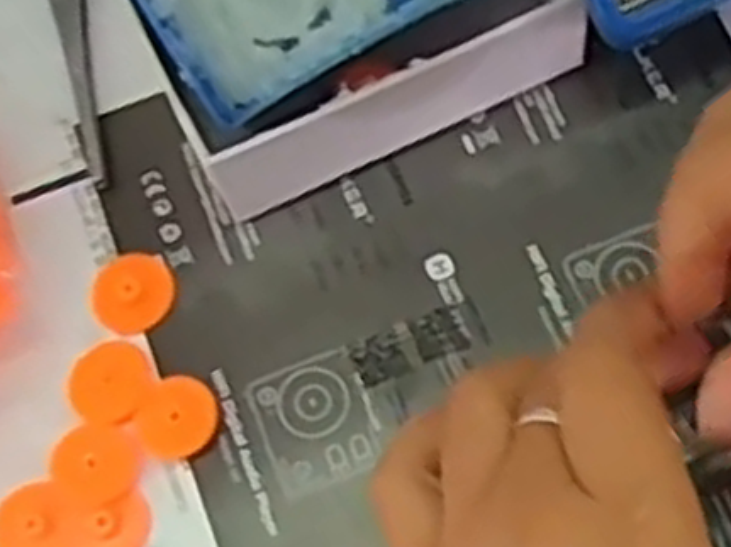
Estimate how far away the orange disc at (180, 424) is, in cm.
31.8
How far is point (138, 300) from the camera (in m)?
0.33
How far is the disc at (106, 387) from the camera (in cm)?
31.9
